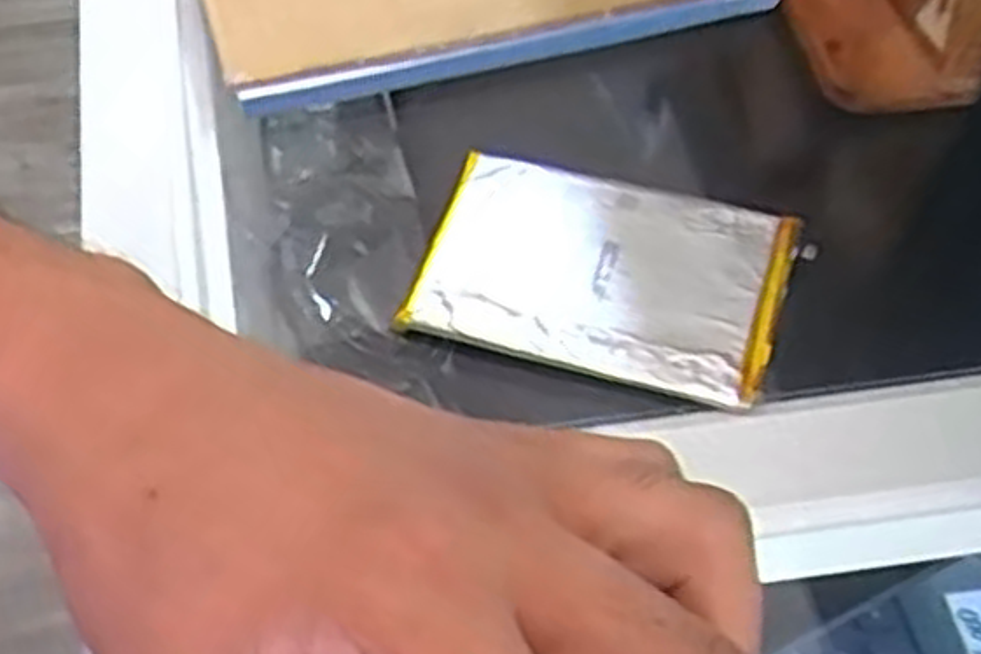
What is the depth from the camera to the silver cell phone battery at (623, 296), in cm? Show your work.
Opposite edges: (432, 235), (778, 323)
Actual span across the line of sight ≈ 8.9 cm
Span in pixels = √((778 − 432)² + (323 − 235)²) = 357 px
Focal length ≈ 1170 px
Depth = focal length × actual span ÷ span in pixels = 1170 × 8.9 ÷ 357 = 29.2 cm
